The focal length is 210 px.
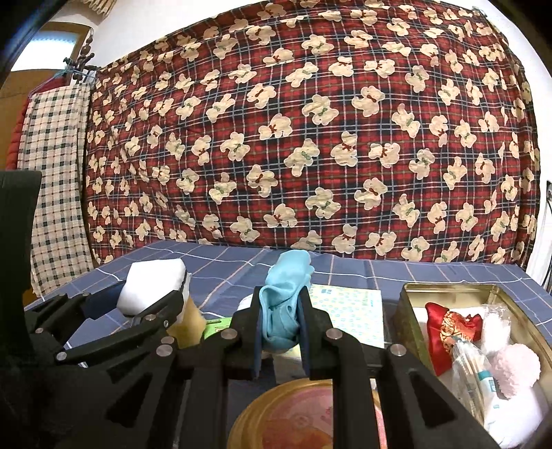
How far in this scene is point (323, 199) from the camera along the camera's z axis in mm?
453

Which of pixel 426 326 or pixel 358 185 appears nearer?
pixel 426 326

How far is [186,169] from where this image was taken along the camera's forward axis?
50.4cm

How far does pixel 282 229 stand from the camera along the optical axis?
0.500 meters

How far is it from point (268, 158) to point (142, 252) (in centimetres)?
42.5

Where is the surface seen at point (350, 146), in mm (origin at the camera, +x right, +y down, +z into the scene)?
(151, -194, 401)

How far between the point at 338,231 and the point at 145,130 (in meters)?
0.644

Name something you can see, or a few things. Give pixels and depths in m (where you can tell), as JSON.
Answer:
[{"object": "round gold lid", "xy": [297, 418], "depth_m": 0.094}, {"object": "red pouch", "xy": [449, 328], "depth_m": 0.154}, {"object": "pink pompom", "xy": [515, 369]}, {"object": "gold tin box", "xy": [410, 321], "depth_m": 0.188}, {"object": "light blue cloth", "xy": [283, 303], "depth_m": 0.105}]

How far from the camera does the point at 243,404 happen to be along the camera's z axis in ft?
0.481

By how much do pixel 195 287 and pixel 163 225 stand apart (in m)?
0.386

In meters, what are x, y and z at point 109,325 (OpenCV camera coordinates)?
(-0.251, 0.129, 0.219)

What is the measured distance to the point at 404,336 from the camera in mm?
195

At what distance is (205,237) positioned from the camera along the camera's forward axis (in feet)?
1.900

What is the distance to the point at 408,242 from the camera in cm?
44.4

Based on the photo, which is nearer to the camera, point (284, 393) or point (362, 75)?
point (284, 393)

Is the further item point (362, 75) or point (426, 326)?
point (362, 75)

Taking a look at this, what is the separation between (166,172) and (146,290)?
487 millimetres

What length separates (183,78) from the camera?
44.9 cm
